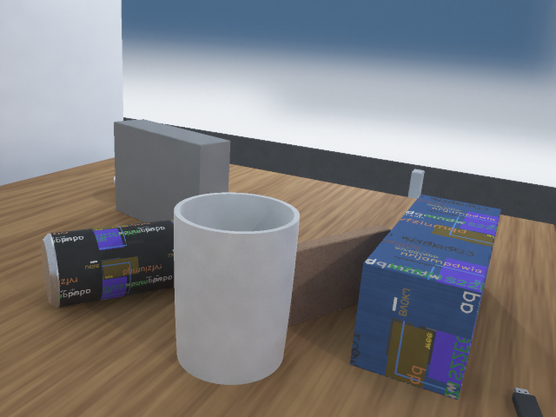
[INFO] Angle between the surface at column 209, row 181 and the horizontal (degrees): 90 deg
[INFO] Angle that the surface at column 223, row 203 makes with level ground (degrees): 90 deg
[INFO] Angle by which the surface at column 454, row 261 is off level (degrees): 0 deg
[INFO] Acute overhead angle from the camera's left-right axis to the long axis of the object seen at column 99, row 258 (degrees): 30 deg
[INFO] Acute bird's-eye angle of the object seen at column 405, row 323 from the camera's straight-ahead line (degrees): 24 deg
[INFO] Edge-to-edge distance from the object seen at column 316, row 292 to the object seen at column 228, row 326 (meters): 0.015 metres
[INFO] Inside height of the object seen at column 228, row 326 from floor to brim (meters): 0.090 metres
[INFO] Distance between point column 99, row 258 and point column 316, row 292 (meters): 0.154 metres
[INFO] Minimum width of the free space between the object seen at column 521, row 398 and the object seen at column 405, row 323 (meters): 0.029 metres
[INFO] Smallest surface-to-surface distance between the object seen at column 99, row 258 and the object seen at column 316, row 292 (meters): 0.059 metres
